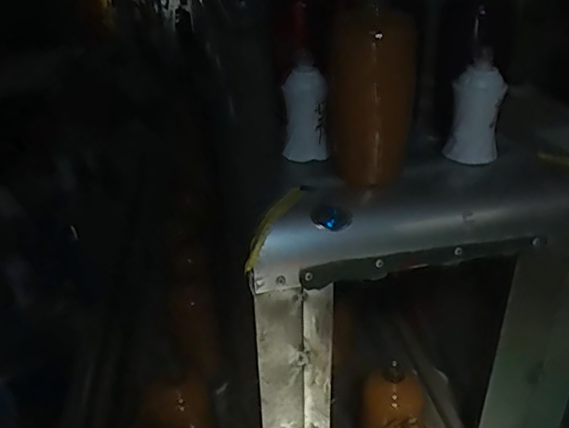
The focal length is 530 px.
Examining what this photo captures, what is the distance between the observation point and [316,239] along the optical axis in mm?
528

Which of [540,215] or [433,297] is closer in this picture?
[540,215]

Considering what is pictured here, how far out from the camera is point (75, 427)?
0.959m

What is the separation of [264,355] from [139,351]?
1.555 ft

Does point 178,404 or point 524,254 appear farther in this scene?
point 178,404

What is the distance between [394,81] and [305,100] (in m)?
0.102

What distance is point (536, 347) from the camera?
65.9 cm

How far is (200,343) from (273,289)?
1.736 ft

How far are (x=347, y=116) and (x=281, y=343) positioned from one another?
0.255 meters

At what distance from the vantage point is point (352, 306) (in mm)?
882

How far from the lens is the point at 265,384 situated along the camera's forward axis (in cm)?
58.9

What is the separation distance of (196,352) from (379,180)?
1.941ft

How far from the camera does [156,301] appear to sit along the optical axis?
3.218ft

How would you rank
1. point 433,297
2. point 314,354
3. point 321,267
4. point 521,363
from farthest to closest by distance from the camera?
point 433,297
point 521,363
point 314,354
point 321,267

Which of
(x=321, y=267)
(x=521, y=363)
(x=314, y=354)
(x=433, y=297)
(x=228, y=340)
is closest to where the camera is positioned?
(x=321, y=267)

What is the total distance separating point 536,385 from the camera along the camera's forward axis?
692mm

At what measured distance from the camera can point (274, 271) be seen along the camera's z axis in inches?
20.36

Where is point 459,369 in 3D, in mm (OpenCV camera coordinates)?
(308, 274, 932)

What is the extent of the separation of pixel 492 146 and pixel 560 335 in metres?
0.256

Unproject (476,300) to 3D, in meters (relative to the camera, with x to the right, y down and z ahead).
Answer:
(0.328, 0.148, 0.906)

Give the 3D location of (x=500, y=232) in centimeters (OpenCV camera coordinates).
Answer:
(22.3, 1.9, 54.7)

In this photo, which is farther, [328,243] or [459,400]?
[459,400]

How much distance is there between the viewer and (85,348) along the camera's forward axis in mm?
1185
